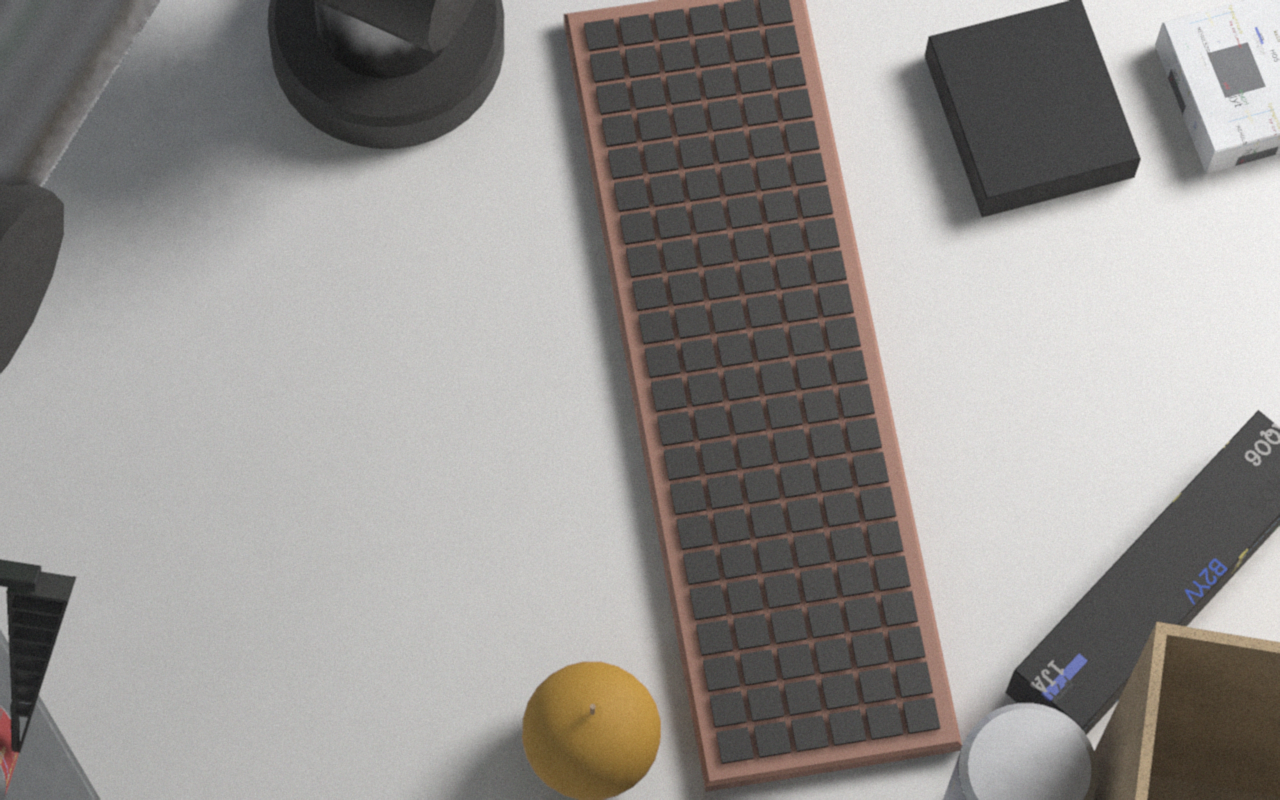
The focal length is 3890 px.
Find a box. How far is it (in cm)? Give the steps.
Location: (1031, 107)
Edges: (1001, 18), (1063, 195)
Span in the image = √((1063 - 1001)² + (195 - 18)²) = 188 px
Real span ≈ 10.3 cm
Distance from the camera = focal length · real span / span in the image = 3890 · 10.3 / 188 = 213.1 cm
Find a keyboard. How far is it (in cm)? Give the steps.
Location: (758, 391)
Edges: (634, 405), (880, 360)
Span in the image = √((880 - 634)² + (405 - 360)²) = 250 px
Real span ≈ 13.0 cm
Distance from the camera = focal length · real span / span in the image = 3890 · 13.0 / 250 = 202.3 cm
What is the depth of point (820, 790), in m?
1.948
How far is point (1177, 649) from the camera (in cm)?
176.8
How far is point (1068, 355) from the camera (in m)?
2.037
